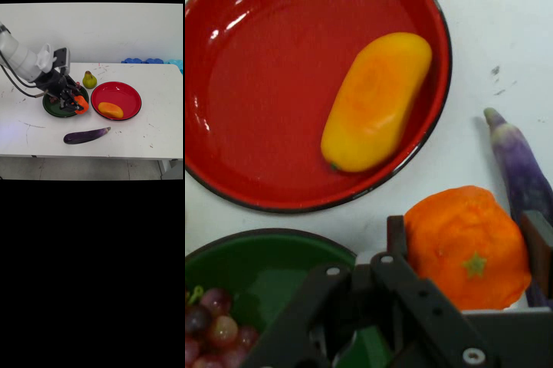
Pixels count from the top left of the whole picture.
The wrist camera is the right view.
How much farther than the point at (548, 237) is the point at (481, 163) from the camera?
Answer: 20.9 cm
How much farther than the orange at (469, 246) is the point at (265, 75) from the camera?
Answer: 24.1 cm
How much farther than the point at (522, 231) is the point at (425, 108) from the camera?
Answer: 17.9 cm
